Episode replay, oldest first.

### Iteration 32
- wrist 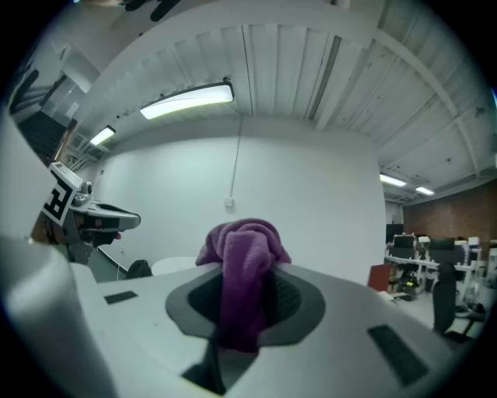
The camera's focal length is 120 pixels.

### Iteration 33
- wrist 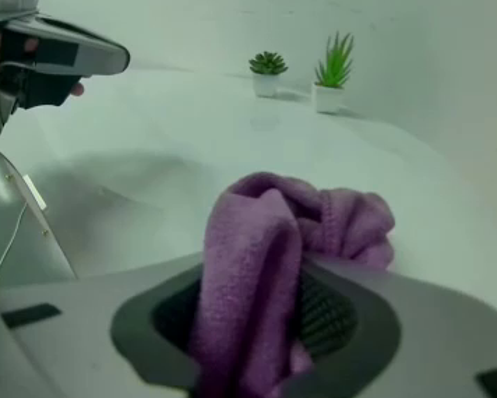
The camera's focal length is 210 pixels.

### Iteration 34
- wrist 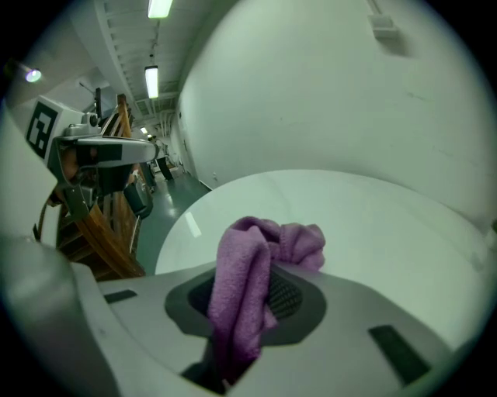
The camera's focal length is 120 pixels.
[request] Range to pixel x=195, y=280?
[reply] around 6.1cm
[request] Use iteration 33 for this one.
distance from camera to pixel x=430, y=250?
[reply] around 13.3cm
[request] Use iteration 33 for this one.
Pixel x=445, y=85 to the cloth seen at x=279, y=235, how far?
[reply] around 51.4cm
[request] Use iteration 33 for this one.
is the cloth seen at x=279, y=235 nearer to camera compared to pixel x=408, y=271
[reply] yes
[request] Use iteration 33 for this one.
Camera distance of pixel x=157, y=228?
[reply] around 15.6cm
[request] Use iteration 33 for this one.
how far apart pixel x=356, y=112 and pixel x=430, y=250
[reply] around 29.2cm
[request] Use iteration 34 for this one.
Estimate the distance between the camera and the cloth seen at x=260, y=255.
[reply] around 8.1cm
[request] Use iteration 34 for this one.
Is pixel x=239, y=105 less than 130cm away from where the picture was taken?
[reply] yes
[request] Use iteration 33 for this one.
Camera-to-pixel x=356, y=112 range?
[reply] around 33.5cm
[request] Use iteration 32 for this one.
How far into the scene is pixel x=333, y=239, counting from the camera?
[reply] around 101.9cm
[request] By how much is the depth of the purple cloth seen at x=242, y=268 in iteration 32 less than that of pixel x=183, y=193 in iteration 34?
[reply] 225.8cm
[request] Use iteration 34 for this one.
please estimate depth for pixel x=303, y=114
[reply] around 43.9cm
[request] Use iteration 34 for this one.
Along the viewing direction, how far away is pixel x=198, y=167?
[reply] around 229.4cm
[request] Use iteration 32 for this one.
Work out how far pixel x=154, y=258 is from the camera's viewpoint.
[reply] around 115.6cm
